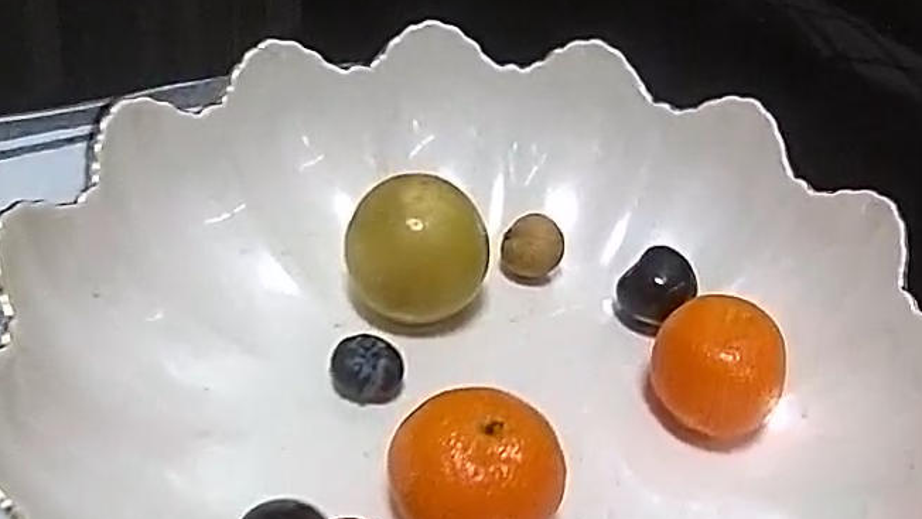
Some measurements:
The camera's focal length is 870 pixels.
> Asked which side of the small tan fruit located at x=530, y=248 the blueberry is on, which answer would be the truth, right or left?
left
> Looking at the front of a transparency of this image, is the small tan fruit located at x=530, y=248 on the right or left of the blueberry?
right
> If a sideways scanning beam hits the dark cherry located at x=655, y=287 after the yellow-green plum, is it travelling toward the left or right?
right
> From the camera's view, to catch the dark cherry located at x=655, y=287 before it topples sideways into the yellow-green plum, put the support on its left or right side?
left
